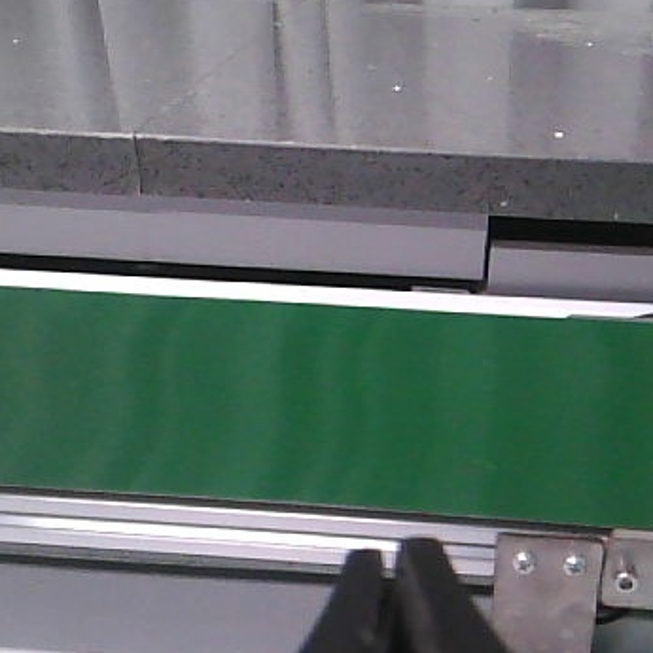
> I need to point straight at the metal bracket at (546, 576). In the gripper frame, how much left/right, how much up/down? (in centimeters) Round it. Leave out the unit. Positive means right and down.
(+5, +9)
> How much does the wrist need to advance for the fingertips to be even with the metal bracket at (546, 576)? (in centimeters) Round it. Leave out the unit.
15
